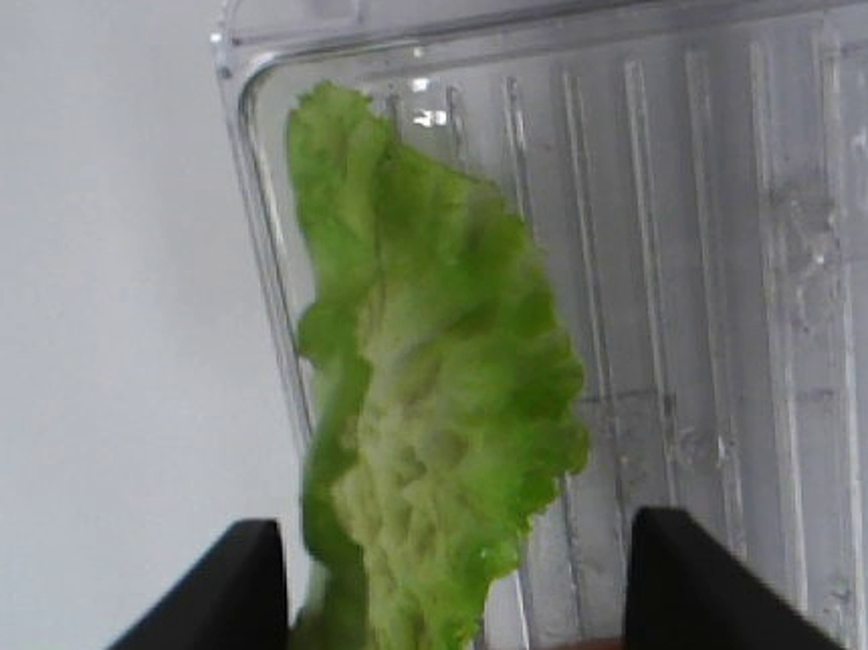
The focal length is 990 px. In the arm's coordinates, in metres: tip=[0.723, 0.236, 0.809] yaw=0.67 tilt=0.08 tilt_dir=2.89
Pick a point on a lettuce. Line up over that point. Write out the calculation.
Lettuce: at (449, 432)
Spot straight below the gripper: (460, 390)
Error right in the image: about -0.002 m
Error up in the image: about -0.007 m
Image right, in the arm's axes = (cos(yaw), sin(yaw)) = (cos(0.67), sin(0.67)) = (0.784, 0.621)
Image up, in the arm's axes = (-sin(yaw), cos(yaw)) = (-0.621, 0.784)
Move = error right * image right + error up * image up = -0.002 * (0.784, 0.621) + (-0.007) * (-0.621, 0.784) = (0.003, -0.007) m
Goal = tip + move = (0.723, 0.236) + (0.003, -0.007) = (0.726, 0.229) m
Length of the move = sqrt(0.003^2 + (-0.007)^2) = 0.008 m
Lined up already (within 0.02 m)? 0.008 < 0.02, so yes
